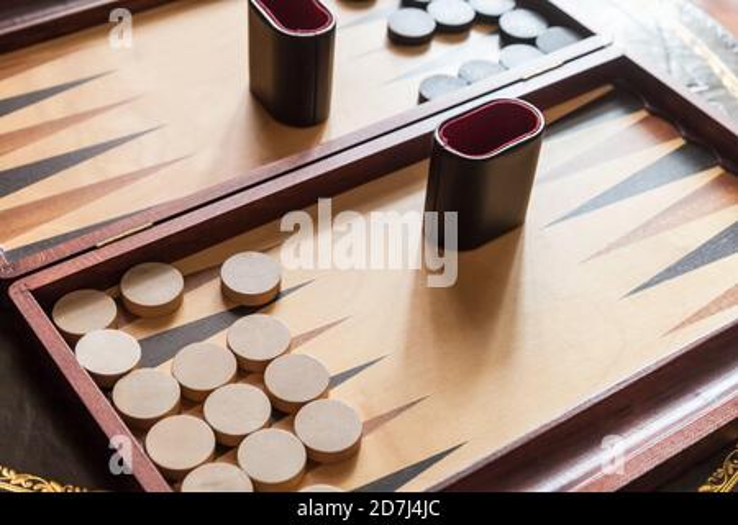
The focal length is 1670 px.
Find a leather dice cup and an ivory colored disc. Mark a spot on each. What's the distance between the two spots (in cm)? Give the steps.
Leather dice cup: at (484, 169), depth ≈ 110.8 cm
Ivory colored disc: at (217, 479), depth ≈ 101.6 cm
Gap in the image plane ≈ 25.7 cm
Depth gap = 110.8 − 101.6 = 9.2 cm
Distance = √(gap in the image plane² + depth gap²) = √(25.7² + 9.2²) = 27.3 cm
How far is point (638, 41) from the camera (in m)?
1.36
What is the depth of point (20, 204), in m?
1.16
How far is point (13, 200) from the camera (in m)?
1.17
